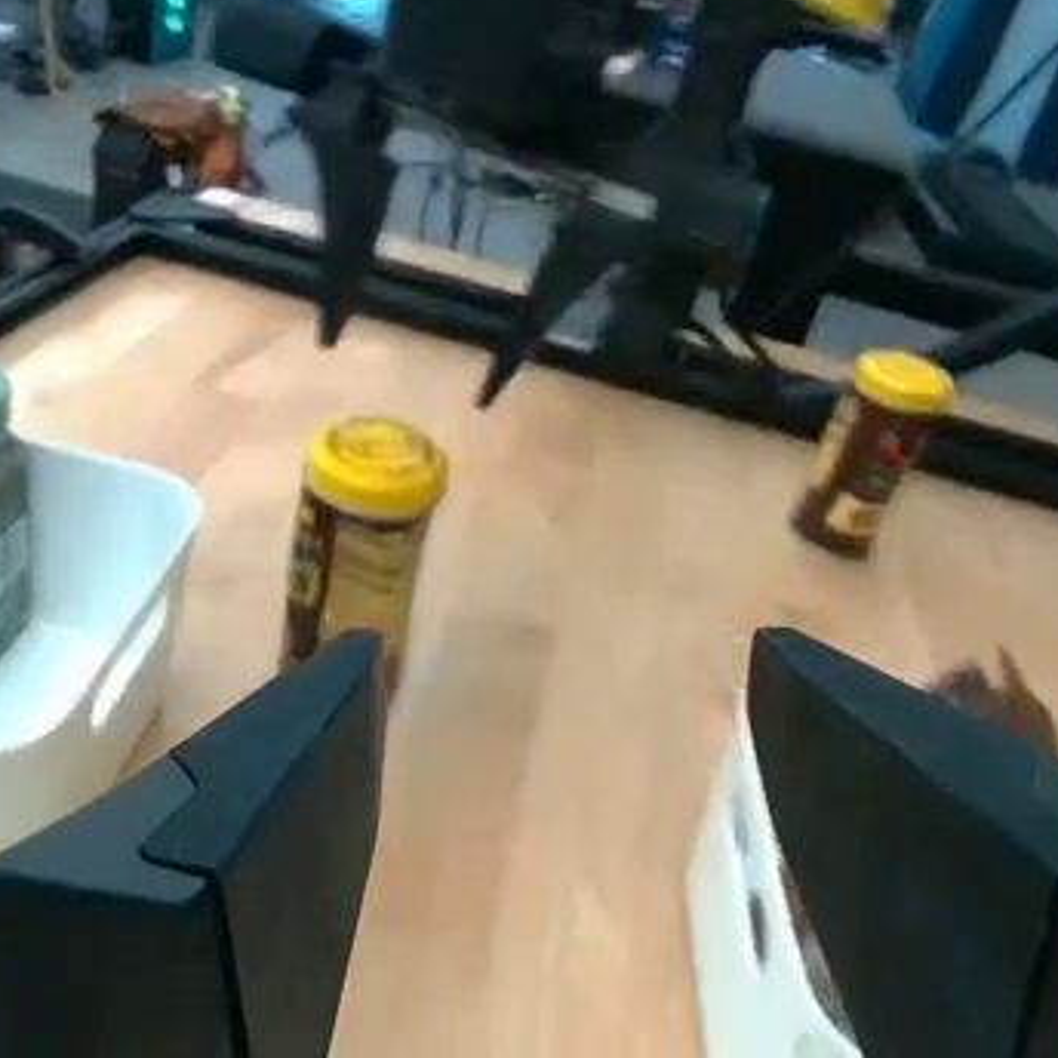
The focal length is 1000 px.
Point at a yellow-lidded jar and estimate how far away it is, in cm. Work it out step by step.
Pixel: (376, 462)
Opposite edges: (296, 536), (416, 566)
Size in the image = √((416 − 296)² + (566 − 536)²) = 124 px
True size ≈ 4.2 cm
Distance = focal length × true size ÷ size in the image = 1000 × 4.2 ÷ 124 = 33.9 cm
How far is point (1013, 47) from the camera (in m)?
4.711
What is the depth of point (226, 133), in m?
2.685
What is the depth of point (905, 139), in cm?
91.4
